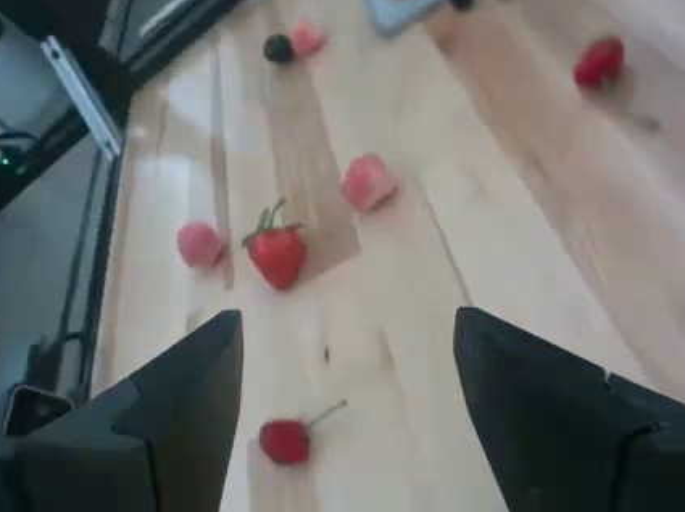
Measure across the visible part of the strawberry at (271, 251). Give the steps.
True size ≈ 3.0 cm
Edge pixels: (255, 263), (299, 233)
Size in pixels = √((299 - 255)² + (263 - 233)²) = 53 px
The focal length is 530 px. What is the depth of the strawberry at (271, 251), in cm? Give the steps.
Depth = focal length · true size / size in pixels = 530 · 3.0 / 53 = 30.0 cm
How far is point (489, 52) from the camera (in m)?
0.301
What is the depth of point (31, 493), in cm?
3.8
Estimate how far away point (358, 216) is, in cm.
30.1
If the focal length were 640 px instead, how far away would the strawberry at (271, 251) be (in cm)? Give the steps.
Depth = focal length · true size / size in pixels = 640 · 3.0 / 53 = 36.2 cm
